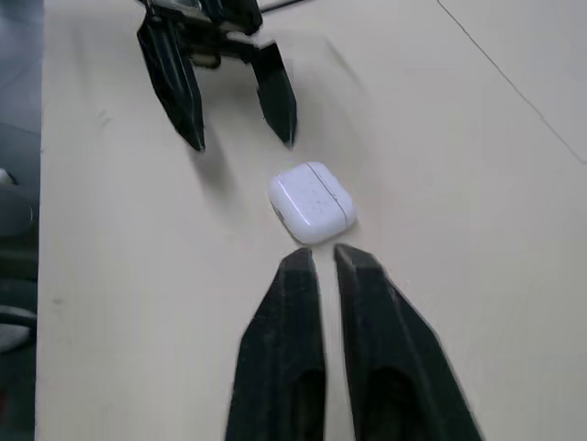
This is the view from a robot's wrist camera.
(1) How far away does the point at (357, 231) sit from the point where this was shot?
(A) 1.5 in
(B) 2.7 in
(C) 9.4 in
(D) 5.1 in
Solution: (C)
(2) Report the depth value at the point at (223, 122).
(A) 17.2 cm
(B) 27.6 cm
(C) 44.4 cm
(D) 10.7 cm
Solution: (B)
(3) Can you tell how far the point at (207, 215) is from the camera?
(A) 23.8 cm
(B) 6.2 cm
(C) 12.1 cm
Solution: (A)
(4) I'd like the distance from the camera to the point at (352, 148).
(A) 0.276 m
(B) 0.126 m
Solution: (A)
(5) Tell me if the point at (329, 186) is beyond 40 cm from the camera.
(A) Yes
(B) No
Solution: (B)
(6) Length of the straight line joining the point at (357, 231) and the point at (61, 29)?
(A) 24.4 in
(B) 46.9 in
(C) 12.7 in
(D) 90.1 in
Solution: (C)
